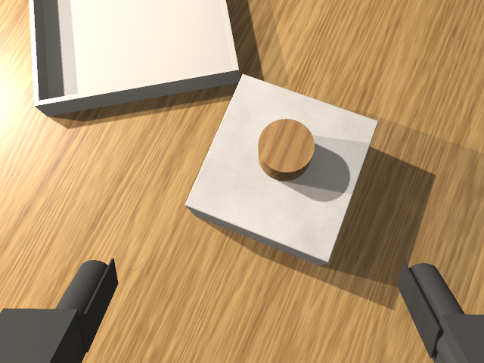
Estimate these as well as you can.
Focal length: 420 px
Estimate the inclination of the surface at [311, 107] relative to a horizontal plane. approximately 0 deg
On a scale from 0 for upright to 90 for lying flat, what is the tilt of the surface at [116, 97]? approximately 0 deg
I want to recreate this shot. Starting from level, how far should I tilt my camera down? approximately 76 deg
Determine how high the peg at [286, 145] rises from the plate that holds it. approximately 0.02 metres
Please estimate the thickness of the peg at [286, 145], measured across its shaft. approximately 0.03 metres
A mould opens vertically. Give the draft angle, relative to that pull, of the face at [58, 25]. approximately 90 deg
